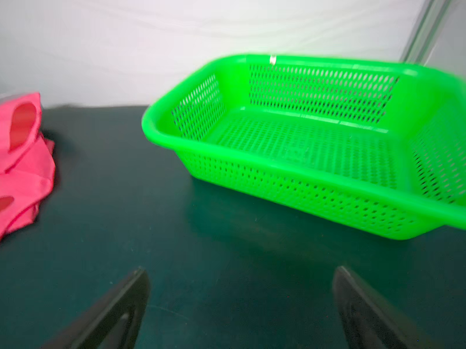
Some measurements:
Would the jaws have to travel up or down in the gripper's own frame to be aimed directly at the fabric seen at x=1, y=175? down
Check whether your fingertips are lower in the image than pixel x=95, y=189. Yes.
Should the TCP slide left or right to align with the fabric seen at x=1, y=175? left
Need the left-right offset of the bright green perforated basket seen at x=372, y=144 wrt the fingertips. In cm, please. right 22.5
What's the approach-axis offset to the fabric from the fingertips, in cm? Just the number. 21.7
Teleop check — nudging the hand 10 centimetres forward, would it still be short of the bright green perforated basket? Yes.
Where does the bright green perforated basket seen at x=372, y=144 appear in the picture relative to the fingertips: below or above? Above.
